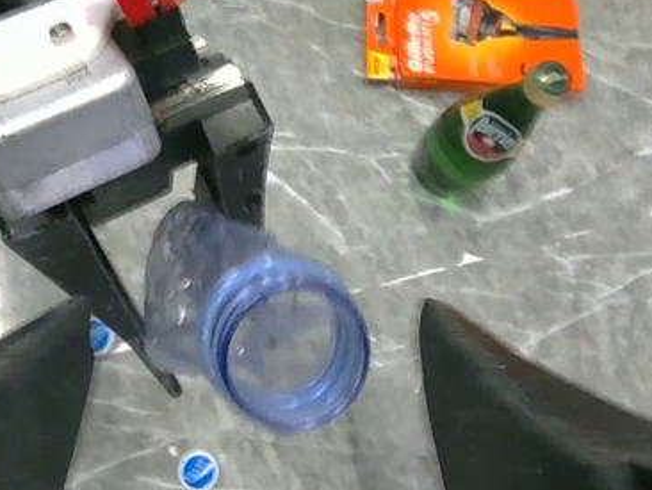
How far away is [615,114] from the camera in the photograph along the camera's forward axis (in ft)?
2.259

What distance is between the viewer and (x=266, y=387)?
12.7 centimetres

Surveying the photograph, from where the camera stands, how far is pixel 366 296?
59.7 cm

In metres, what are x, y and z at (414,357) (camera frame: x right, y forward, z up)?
(0.073, 0.594, -0.094)

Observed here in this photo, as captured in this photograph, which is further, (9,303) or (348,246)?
(348,246)

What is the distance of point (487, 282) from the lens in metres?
0.623

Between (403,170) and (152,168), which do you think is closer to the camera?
(152,168)

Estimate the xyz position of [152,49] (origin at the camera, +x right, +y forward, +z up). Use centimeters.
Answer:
(-4.0, 15.8, 4.5)

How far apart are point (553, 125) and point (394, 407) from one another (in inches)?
11.99

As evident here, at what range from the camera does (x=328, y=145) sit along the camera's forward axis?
24.30 inches

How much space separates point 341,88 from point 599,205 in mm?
263

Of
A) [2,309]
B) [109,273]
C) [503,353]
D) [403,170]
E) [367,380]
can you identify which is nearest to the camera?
[503,353]

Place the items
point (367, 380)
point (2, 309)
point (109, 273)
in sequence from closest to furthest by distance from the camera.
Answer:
1. point (109, 273)
2. point (2, 309)
3. point (367, 380)

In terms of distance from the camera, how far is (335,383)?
13.1cm

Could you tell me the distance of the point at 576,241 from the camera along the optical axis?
650 mm

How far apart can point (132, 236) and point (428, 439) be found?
0.961 ft

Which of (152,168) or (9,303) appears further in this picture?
(9,303)

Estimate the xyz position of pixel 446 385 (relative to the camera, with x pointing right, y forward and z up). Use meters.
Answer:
(0.021, 0.127, -0.025)

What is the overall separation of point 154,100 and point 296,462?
0.440 meters

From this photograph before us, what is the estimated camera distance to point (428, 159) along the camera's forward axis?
0.591 metres

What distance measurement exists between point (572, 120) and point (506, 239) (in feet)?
0.462

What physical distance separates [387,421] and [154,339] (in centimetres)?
36.2

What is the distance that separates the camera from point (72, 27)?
0.157 meters
